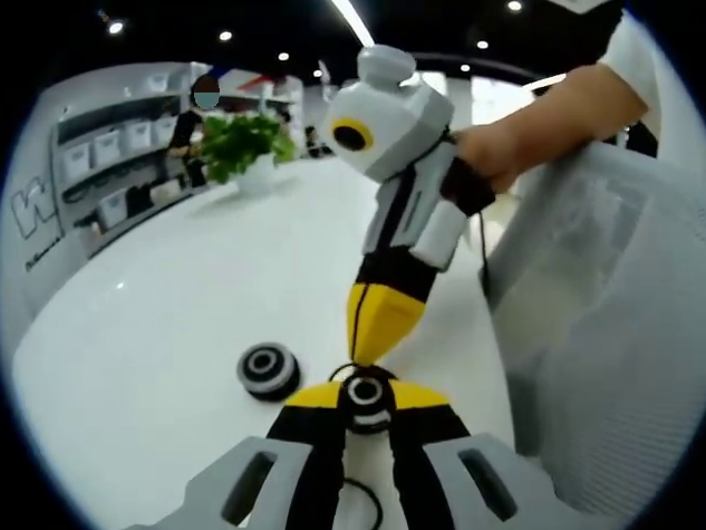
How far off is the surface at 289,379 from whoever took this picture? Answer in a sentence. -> The distance between the camera and the surface at 289,379 comes out to 13.6 centimeters.
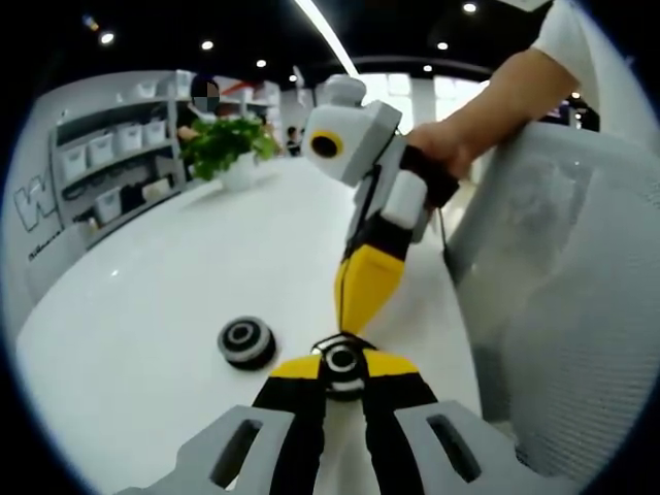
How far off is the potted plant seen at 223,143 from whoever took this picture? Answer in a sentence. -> The distance between the camera and the potted plant seen at 223,143 comes out to 59.2 centimeters.
